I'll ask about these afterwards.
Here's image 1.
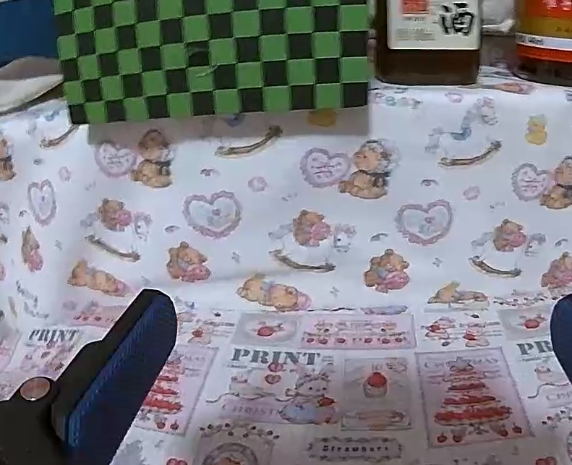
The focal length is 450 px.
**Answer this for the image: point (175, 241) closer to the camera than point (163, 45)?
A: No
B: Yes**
A

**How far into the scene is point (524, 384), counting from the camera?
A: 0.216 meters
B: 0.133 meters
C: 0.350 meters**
A

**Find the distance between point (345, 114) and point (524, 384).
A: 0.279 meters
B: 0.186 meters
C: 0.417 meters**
B

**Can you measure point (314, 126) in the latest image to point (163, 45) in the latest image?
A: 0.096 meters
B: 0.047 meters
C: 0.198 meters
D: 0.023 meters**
A

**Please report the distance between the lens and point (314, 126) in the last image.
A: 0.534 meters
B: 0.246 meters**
B

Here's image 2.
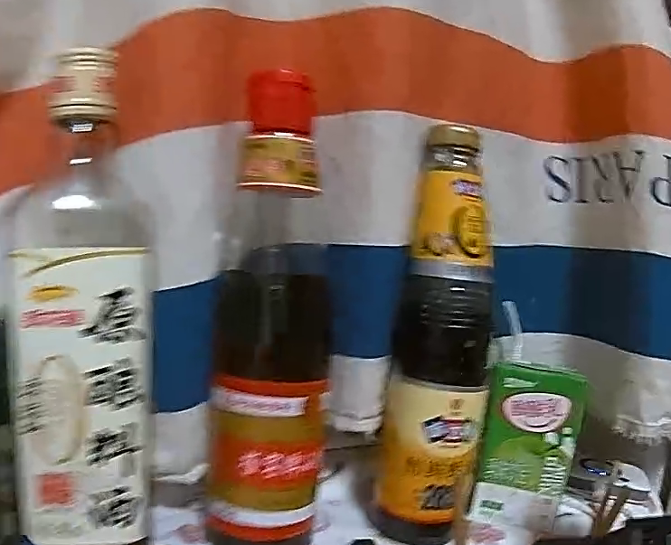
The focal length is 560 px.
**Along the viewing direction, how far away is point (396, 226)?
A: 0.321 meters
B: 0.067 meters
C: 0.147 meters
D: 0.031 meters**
A

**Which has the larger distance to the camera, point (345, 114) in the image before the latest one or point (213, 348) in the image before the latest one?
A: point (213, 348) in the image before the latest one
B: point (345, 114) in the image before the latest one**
A

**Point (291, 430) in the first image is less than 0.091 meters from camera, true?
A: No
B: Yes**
A

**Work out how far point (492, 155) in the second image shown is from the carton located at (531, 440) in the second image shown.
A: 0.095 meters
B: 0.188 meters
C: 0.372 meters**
B

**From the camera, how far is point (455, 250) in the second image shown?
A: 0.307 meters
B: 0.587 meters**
A

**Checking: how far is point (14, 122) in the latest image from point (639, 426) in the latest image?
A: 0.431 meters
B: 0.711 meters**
A

